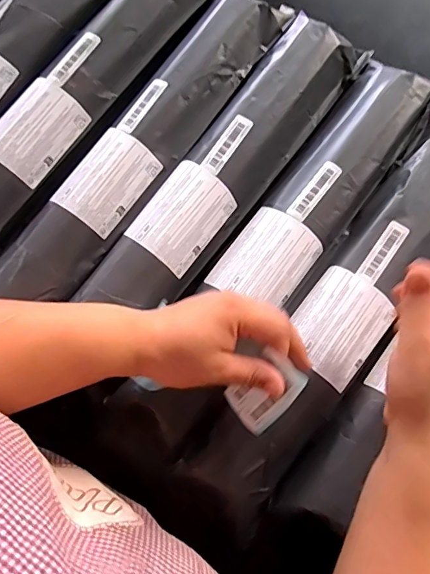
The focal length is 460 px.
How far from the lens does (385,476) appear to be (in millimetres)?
330

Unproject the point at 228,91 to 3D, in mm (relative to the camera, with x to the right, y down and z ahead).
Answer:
(15, -212, 515)

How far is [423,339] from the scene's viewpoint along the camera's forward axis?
31.4 centimetres

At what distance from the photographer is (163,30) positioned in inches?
20.60

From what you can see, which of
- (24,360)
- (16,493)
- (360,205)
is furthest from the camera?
(360,205)

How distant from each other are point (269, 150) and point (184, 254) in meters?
0.144

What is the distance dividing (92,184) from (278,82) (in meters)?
0.217

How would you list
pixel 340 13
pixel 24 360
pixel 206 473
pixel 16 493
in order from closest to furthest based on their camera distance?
pixel 16 493, pixel 24 360, pixel 206 473, pixel 340 13

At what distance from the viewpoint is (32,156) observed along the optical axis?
482 millimetres

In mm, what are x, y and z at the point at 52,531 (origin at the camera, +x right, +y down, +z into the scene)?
(-89, 134, 245)

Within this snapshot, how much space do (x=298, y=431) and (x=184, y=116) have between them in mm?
339

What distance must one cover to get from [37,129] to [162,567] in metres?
0.419

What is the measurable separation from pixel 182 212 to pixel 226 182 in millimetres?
56

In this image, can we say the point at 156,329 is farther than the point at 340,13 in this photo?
No

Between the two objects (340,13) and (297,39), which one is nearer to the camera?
(297,39)

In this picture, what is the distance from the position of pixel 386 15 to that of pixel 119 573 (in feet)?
2.188

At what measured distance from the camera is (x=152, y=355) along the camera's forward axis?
13.30 inches

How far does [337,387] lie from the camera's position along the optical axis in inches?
16.78

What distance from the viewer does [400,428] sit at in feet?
1.071

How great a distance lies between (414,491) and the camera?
309 mm

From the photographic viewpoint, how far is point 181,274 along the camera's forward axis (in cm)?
46.1

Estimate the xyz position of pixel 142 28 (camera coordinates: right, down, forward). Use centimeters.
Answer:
(-7.8, -27.8, 51.4)
